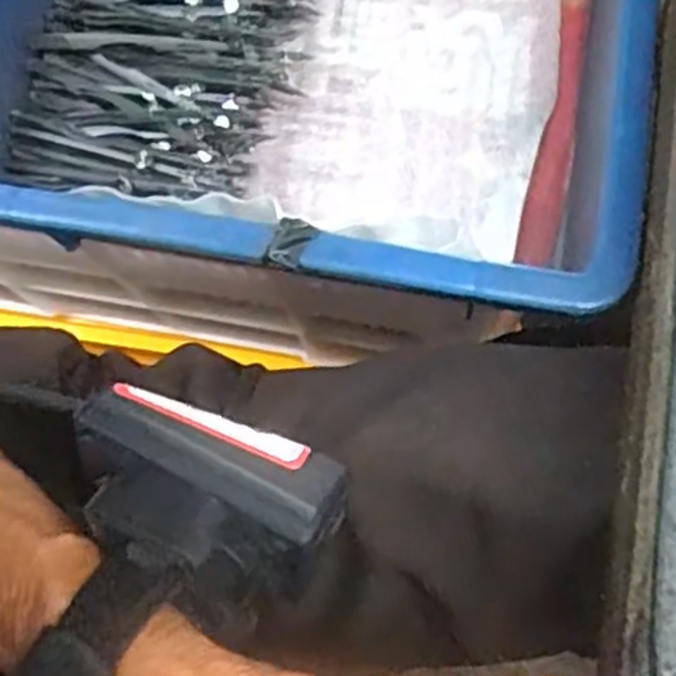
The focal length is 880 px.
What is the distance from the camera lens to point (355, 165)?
1.319 ft

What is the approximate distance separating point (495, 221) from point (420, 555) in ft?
0.497

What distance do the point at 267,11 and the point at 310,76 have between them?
4.1 centimetres

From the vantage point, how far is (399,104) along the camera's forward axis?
1.329ft

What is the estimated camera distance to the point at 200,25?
37.5 centimetres

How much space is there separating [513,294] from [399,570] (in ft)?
0.336

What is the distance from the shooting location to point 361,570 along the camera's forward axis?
1.024 feet

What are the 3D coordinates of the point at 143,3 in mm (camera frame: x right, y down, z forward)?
(-90, -155, 387)

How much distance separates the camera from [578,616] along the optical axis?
0.971 feet

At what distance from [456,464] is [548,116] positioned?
0.176 metres

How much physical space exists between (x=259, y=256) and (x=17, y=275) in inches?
12.29

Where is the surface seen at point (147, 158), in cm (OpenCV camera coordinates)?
(-8.0, -7.7, 36.2)

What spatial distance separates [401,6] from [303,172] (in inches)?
3.94

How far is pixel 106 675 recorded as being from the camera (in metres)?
0.202

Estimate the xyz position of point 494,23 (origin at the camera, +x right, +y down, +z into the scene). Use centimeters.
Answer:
(7.6, -15.3, 40.9)

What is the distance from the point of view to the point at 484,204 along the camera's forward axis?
389mm

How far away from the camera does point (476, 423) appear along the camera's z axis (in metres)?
0.321

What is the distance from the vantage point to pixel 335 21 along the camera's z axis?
1.365 feet
